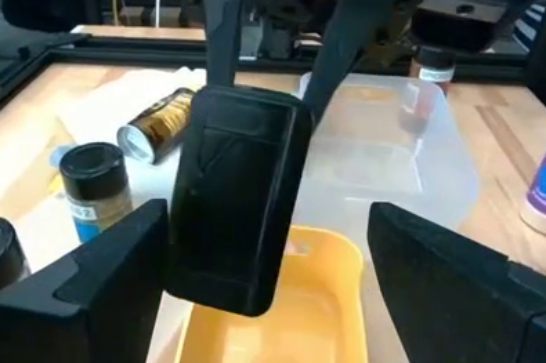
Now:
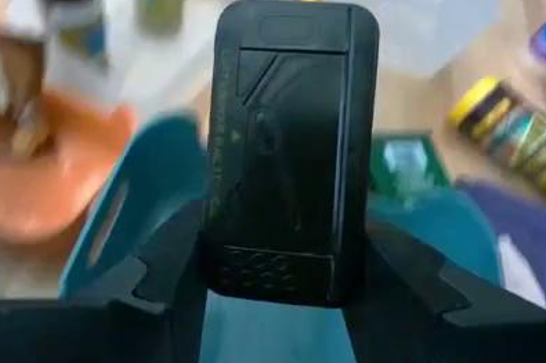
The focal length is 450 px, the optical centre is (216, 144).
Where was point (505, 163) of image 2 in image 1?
out of view
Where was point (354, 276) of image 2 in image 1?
on the gripper
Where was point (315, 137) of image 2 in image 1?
moved
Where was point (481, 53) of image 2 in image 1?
[482, 219]
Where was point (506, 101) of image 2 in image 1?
hidden
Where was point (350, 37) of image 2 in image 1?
moved
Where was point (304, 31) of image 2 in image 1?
moved
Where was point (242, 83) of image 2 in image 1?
moved
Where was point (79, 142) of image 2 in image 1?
out of view
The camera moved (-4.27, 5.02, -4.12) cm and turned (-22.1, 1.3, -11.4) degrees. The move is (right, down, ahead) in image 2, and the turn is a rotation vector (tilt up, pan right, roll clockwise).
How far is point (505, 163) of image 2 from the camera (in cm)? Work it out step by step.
Match in image 1: out of view, so can't triangulate
Depth: about 36.4 cm
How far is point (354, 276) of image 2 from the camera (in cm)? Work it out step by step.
Match in image 1: it moves with the camera, so can't triangulate
Depth: about 8.4 cm
